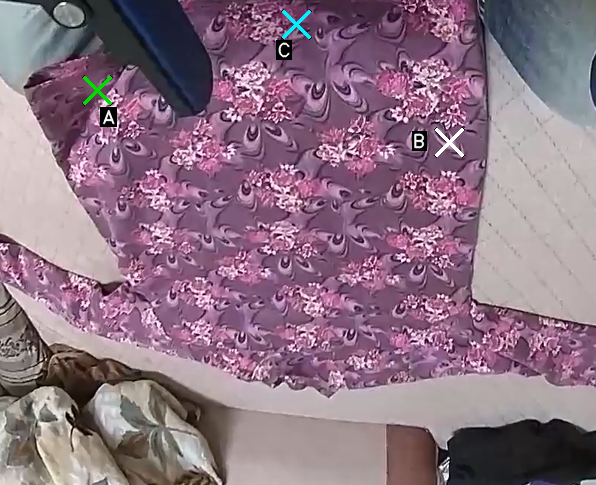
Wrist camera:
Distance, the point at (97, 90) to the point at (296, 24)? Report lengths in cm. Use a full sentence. The direct distance between the point at (97, 90) and the point at (296, 24) works out to 20.4 cm.
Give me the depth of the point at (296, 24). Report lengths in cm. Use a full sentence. The point at (296, 24) is at a depth of 35.6 cm.
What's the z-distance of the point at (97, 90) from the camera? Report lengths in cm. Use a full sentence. The range from the camera to the point at (97, 90) is 40.5 cm.
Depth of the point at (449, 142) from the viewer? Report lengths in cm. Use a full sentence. The point at (449, 142) lies at roughly 36.8 cm from the camera.
